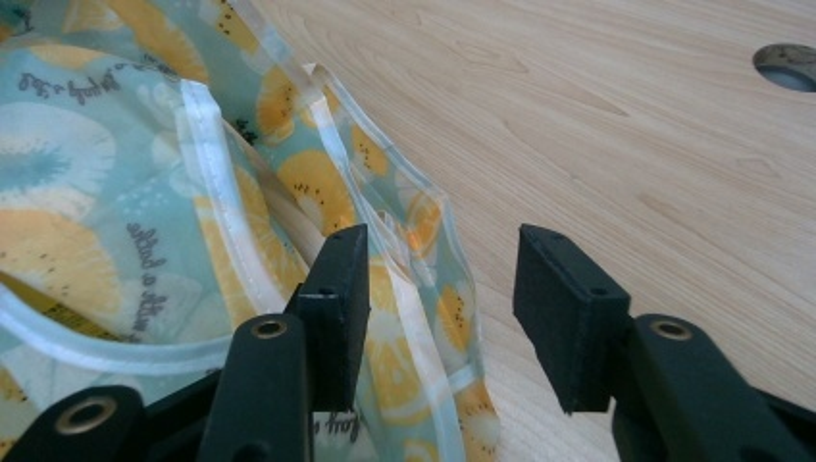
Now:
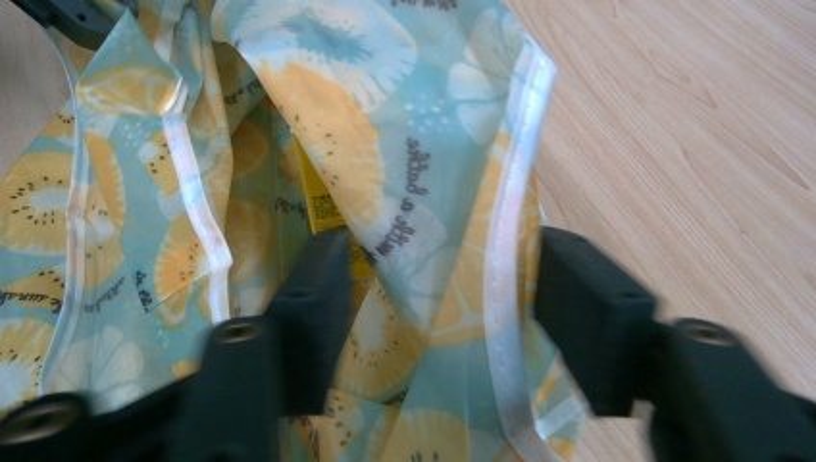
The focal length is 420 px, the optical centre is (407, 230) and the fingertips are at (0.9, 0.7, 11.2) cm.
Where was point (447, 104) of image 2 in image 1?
[159, 179]
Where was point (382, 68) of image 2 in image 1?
[81, 174]
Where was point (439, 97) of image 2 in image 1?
[150, 175]
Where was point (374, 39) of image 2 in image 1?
[69, 147]
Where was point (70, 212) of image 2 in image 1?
out of view
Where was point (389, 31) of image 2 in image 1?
[83, 132]
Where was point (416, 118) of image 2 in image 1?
[131, 204]
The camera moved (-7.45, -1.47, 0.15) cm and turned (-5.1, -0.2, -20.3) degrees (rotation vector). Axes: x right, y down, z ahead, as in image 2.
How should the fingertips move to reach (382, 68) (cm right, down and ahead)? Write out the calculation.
Same point in image 1: (81, 174)
Lens distortion: small
With the camera's turn undone = (81, 174) rotated by (5.1, 0.2, 20.3) degrees = (121, 23)
Parallax in x = 121 − 382 = -261 px
Pixels from centre = 121 − 407 = -286 px
Depth = (focal length × move right − pixels from centre × move ahead) ÷ parallax = (420 × (-7.45) − (-286) × 0.15) ÷ (-261) = (-3129 − (-42.9)) ÷ (-261) = -3086.1 ÷ (-261) = 11.8 cm
Right of the camera = (x − centre x) × depth ÷ focal length = (382 − 407) × 11.8 ÷ 420 = -0.7 cm
Down from the camera = (y − centre y) × depth ÷ focal length = (68 − 230) × 11.8 ÷ 420 = -4.6 cm
From the fingertips = (right, down, depth) − fingertips = (-0.7, -4.6, 11.8) − (0.9, 0.7, 11.2) = (-1.6, -5.3, 0.6) cm
Between the fingers? no
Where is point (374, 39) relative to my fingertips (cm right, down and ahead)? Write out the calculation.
Same point in image 1: (69, 147)
Lens distortion: small
With the camera's turn undone = (69, 147) rotated by (5.1, 0.2, 20.3) degrees = (118, -8)
Parallax in x = 118 − 374 = -256 px
Pixels from centre = 118 − 407 = -289 px
Depth = (focal length × move right − pixels from centre × move ahead) ÷ parallax = (420 × (-7.45) − (-289) × 0.15) ÷ (-256) = (-3129 − (-43.35)) ÷ (-256) = -3085.65 ÷ (-256) = 12.1 cm
Right of the camera = (x − centre x) × depth ÷ focal length = (374 − 407) × 12.1 ÷ 420 = -1.0 cm
Down from the camera = (y − centre y) × depth ÷ focal length = (39 − 230) × 12.1 ÷ 420 = -5.5 cm
From the fingertips = (right, down, depth) − fingertips = (-1.0, -5.5, 12.1) − (0.9, 0.7, 11.2) = (-1.9, -6.2, 0.9) cm
Between the fingers? no
